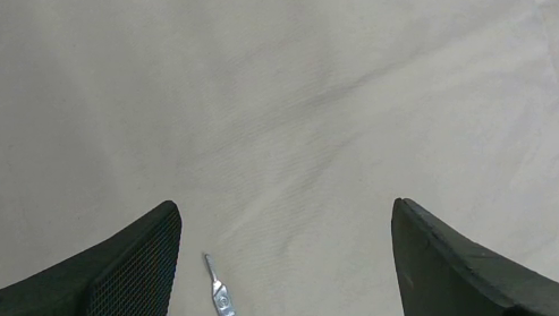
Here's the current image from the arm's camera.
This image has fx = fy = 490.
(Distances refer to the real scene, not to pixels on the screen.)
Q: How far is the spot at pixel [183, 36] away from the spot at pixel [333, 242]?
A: 15.0 centimeters.
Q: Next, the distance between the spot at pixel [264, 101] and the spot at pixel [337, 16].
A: 7.1 centimeters.
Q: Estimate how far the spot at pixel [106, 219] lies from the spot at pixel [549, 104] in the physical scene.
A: 32.4 centimeters.
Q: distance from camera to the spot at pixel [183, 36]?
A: 26.2 centimeters.
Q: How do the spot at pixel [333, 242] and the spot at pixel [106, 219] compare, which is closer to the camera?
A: The spot at pixel [106, 219].
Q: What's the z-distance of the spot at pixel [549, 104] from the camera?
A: 36.8 centimeters.
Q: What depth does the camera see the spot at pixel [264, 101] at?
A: 28.1 centimeters.
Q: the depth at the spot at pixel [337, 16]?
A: 29.7 centimeters.
